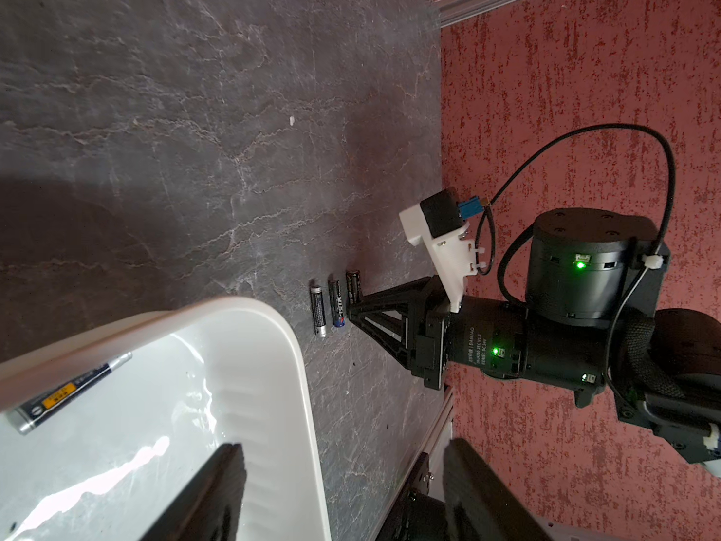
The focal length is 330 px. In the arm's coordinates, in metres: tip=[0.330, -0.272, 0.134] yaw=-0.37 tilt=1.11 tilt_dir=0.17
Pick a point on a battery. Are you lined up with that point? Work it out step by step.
Battery: at (338, 322)
Going straight down, the gripper lands at: (126, 385)
Offset right in the picture ≈ 0.186 m
Offset up in the picture ≈ 0.005 m
Picture right, in the arm's axes = (cos(yaw), sin(yaw)) = (cos(-0.37), sin(-0.37)) = (0.932, -0.362)
Picture up, in the arm's axes = (-sin(yaw), cos(yaw)) = (0.362, 0.932)
Move = offset right * picture right + offset up * picture up = 0.186 * (0.932, -0.362) + 0.005 * (0.362, 0.932) = (0.175, -0.063) m
New position = tip + move = (0.330, -0.272) + (0.175, -0.063) = (0.505, -0.335) m
Length of the move = sqrt(0.175^2 + (-0.063)^2) = 0.186 m
Lined up (within 0.02 m)? 0.186 >= 0.02, so no
